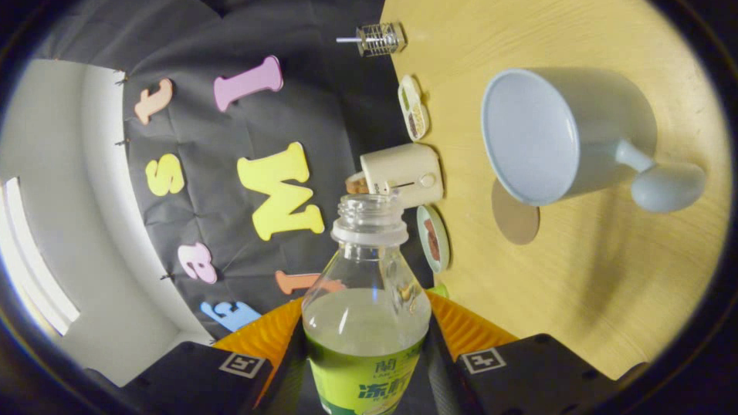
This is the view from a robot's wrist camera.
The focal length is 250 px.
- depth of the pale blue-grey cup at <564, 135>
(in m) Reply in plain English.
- Looking through the camera, the pale blue-grey cup at <564, 135> is about 0.075 meters away.
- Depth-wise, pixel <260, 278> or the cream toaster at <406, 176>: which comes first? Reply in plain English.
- Of pixel <260, 278> and the cream toaster at <406, 176>, the lower depth value goes to the cream toaster at <406, 176>.
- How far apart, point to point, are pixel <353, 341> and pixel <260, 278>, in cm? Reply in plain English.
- Taking depth into account, pixel <353, 341> and pixel <260, 278> are 99.5 centimeters apart.
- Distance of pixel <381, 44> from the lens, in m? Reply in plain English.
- Pixel <381, 44> is at a depth of 0.473 meters.
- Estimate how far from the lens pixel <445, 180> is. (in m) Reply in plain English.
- Measured from the camera, pixel <445, 180> is 0.516 meters away.
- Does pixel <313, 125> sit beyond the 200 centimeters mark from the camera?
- nope
